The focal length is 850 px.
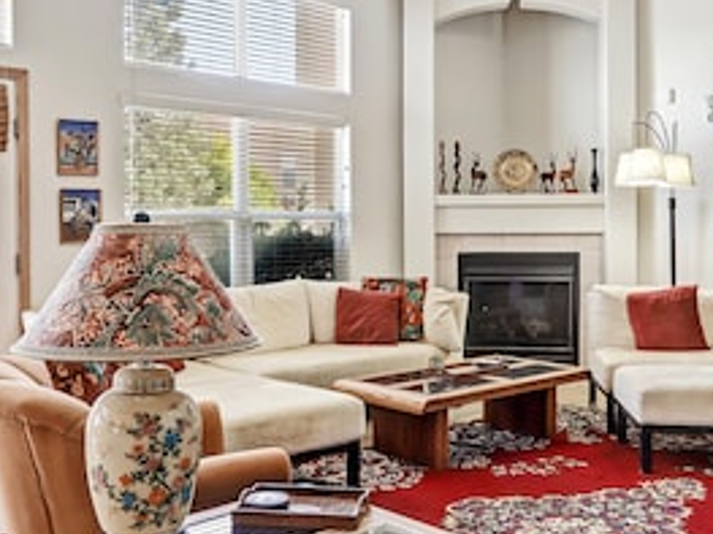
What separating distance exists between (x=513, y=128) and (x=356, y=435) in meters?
4.23

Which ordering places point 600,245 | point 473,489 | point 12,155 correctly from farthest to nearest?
point 600,245 > point 12,155 > point 473,489

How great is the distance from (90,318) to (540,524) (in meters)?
2.36

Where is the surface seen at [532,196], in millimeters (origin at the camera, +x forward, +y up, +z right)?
(6624, 557, 1374)

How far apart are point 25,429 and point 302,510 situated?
0.73 m

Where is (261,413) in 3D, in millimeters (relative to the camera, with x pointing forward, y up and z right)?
(3644, -615, -401)

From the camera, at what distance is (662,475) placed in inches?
163

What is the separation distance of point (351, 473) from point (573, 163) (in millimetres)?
3988

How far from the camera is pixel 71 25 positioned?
4927mm

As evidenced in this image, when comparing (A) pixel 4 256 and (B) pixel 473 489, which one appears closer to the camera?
(B) pixel 473 489

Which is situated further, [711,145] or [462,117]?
[462,117]

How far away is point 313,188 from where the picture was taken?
6.33 meters

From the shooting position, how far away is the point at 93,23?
5.01 metres

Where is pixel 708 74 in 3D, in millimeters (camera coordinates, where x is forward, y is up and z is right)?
(6067, 1391, 2536)

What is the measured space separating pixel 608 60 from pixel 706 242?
1.57m

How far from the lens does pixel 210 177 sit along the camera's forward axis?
18.6 ft

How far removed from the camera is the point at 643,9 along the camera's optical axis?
21.2 feet

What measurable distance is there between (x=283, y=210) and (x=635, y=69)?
2909mm

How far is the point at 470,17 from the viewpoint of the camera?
23.7ft

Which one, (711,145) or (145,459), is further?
(711,145)

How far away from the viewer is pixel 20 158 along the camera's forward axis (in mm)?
4720

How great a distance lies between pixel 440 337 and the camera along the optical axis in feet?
18.6

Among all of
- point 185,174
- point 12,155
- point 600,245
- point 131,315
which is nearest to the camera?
point 131,315
